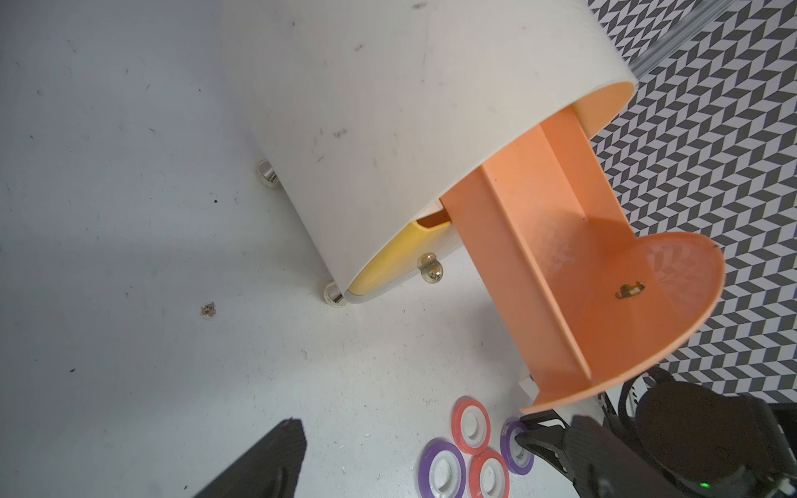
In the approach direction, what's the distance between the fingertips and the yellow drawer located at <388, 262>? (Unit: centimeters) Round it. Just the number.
8
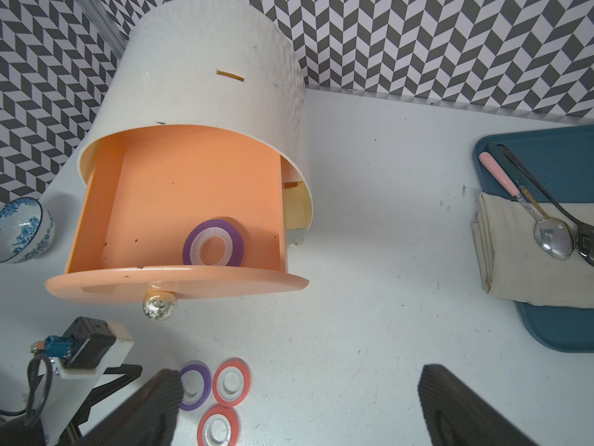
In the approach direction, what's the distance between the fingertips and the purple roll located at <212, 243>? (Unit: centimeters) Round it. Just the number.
13
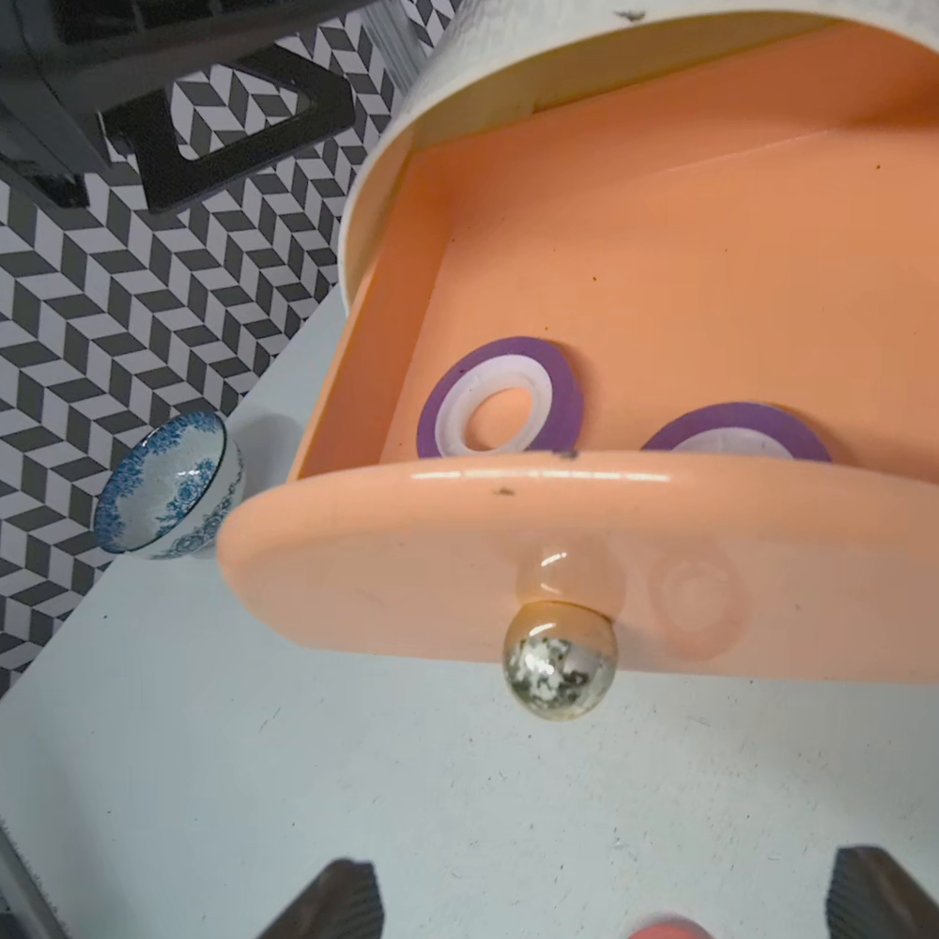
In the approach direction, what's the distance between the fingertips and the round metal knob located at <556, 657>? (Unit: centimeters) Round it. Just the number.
3
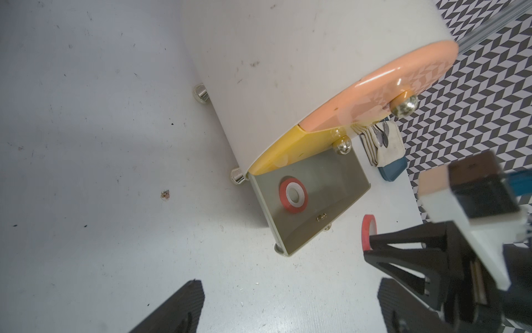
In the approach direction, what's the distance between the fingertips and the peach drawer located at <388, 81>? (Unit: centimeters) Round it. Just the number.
6
